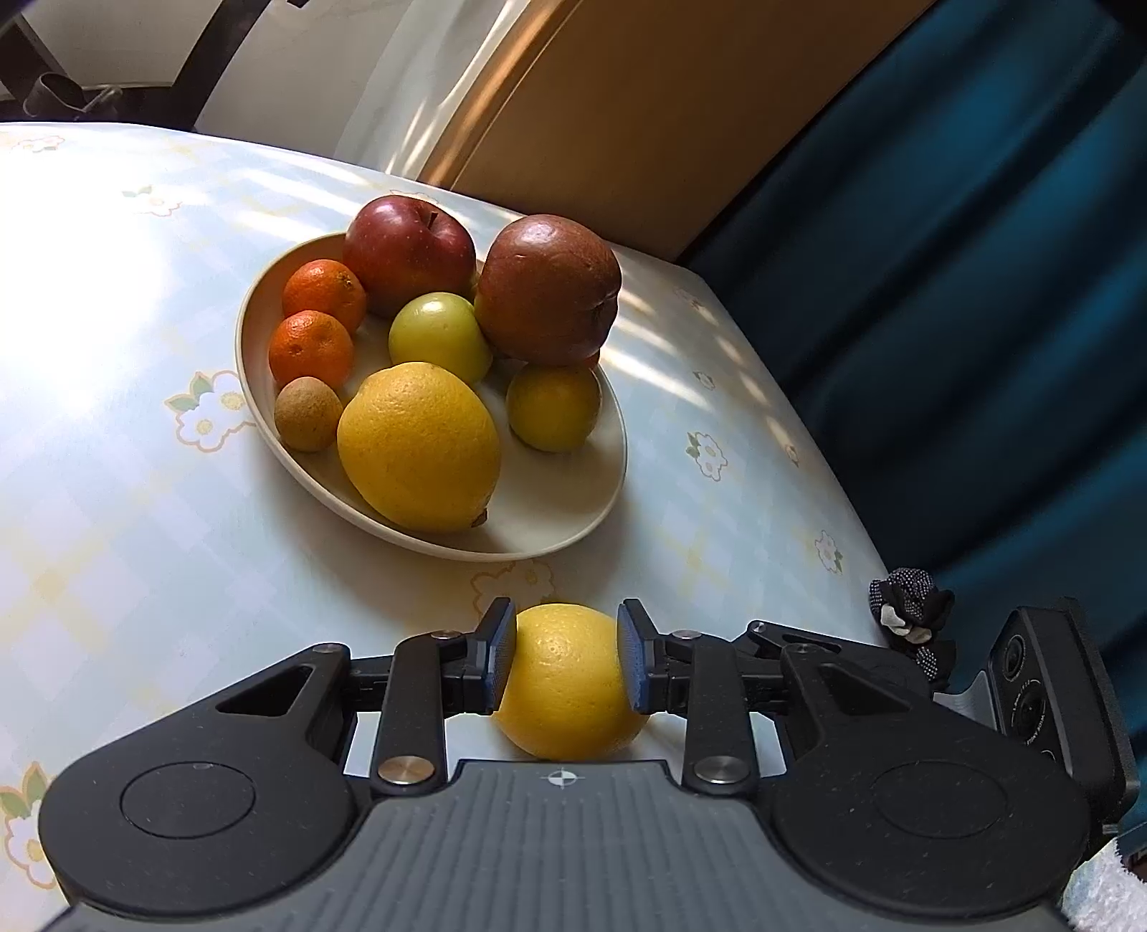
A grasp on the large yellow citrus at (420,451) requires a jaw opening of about 6 centimeters.
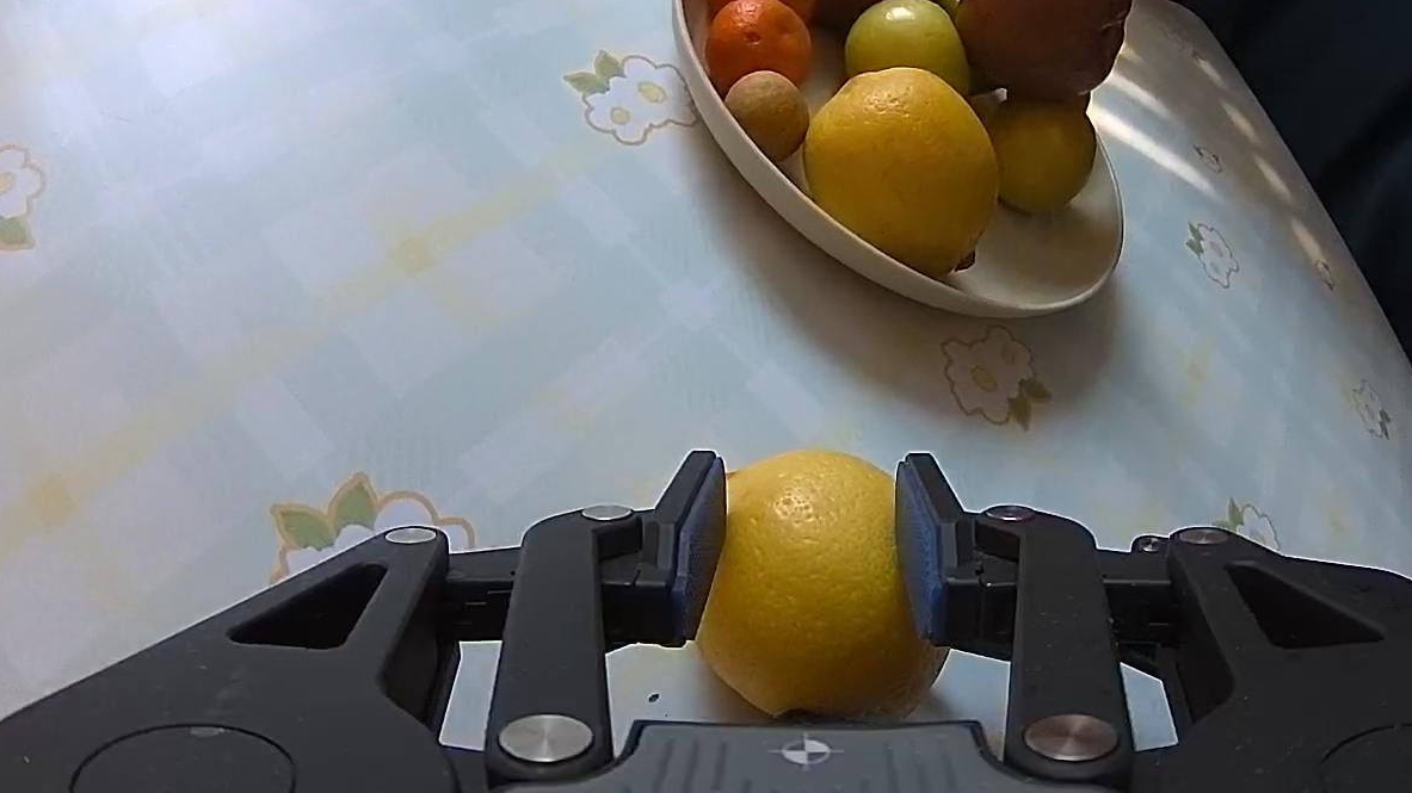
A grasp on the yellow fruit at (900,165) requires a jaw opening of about 6 centimeters.
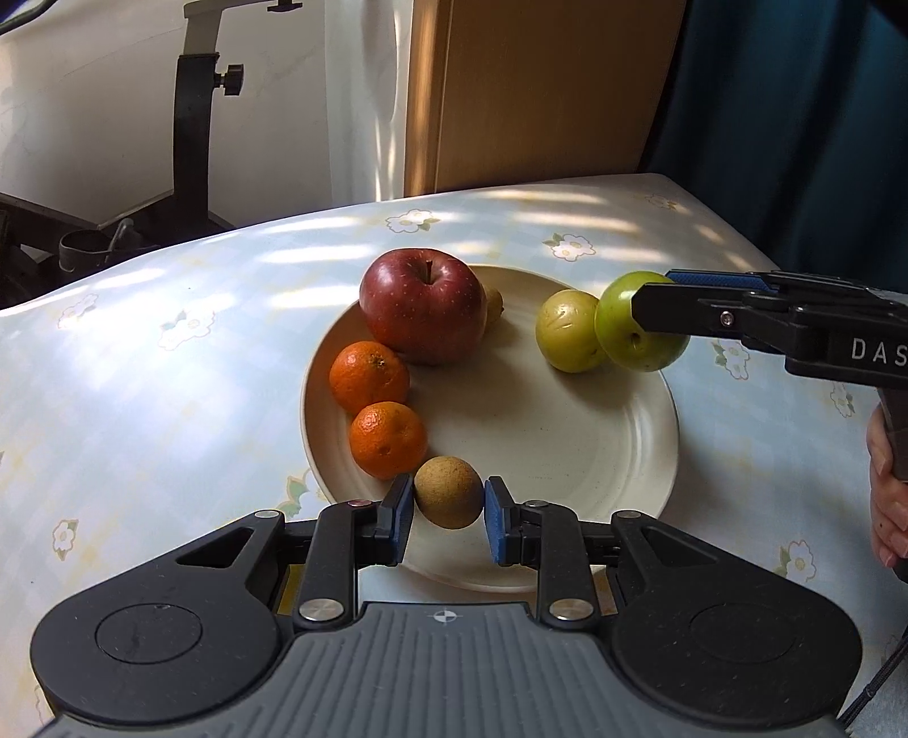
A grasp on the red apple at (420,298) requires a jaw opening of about 6 centimeters.
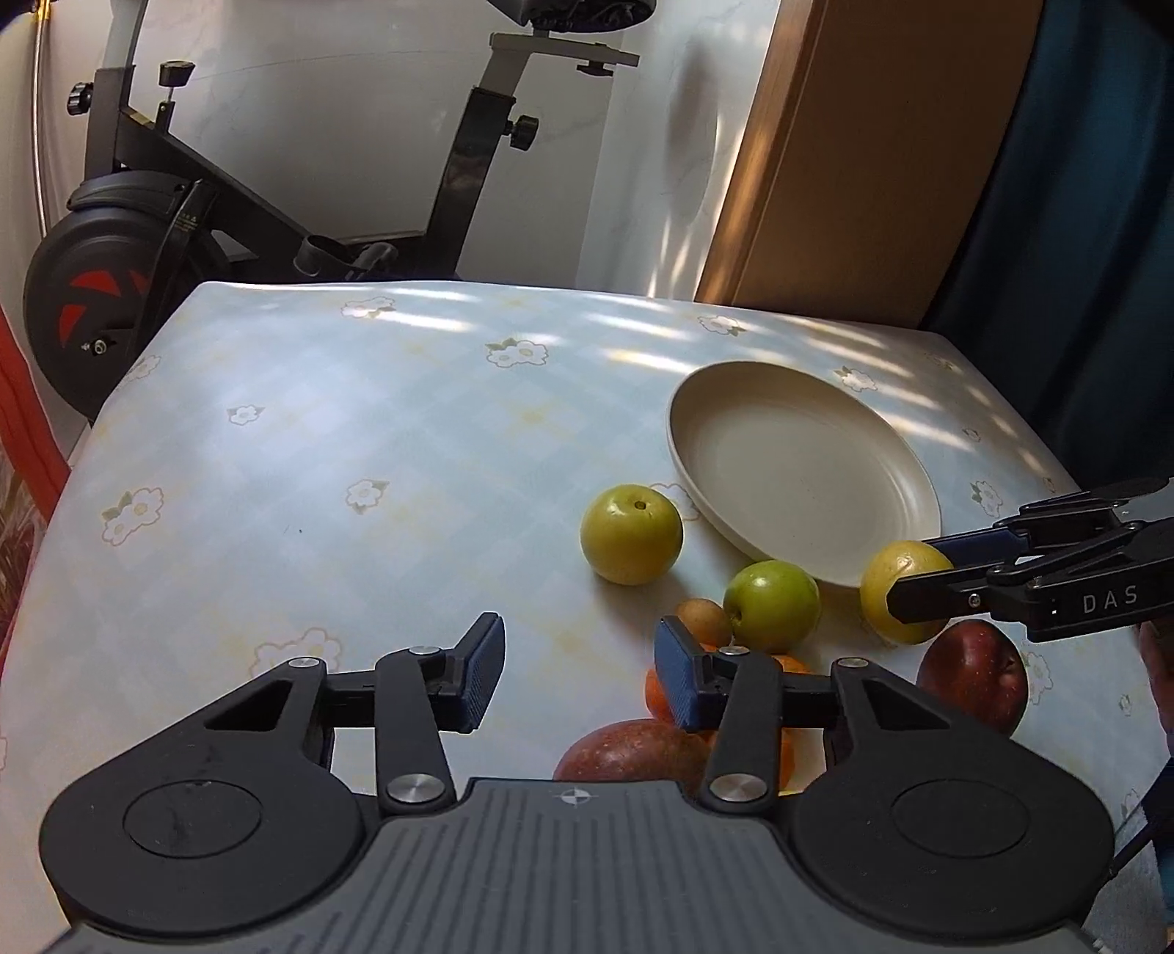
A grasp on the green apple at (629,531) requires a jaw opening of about 5 centimeters.
